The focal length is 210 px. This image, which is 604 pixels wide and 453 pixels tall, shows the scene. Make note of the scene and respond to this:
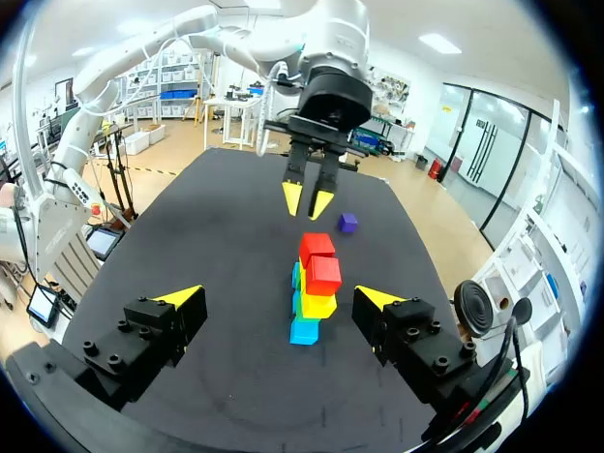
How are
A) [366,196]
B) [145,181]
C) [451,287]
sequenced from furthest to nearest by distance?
1. [145,181]
2. [451,287]
3. [366,196]

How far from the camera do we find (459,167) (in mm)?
3239

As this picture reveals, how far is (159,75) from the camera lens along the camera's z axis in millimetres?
2535

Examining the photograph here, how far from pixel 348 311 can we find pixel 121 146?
10.431 feet

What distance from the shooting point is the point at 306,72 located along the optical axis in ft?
0.721

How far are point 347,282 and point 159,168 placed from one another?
7.682ft

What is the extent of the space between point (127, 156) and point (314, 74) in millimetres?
3057

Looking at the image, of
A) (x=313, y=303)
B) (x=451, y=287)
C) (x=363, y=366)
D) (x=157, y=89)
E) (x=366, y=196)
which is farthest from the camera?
(x=157, y=89)

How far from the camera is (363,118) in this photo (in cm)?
18.2

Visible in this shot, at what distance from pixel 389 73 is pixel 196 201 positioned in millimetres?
4447

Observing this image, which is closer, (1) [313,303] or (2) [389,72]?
(1) [313,303]

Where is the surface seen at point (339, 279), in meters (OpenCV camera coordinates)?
(0.037, 0.051, 0.193)

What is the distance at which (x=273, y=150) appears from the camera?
2636 mm

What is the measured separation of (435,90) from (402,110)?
1060 millimetres

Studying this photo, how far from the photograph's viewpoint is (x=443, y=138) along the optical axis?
3371mm

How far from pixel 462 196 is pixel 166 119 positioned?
632.4 cm

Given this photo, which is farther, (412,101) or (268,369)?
(412,101)

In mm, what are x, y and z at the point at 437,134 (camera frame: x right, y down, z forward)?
(3111, -2035, 3552)

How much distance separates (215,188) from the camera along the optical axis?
1.523 ft

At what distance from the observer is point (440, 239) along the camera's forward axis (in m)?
1.895

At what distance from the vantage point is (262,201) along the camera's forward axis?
0.463 m

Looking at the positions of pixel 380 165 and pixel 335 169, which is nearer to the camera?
pixel 335 169

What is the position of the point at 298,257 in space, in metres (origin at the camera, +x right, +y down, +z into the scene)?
(-0.006, 0.055, 0.357)
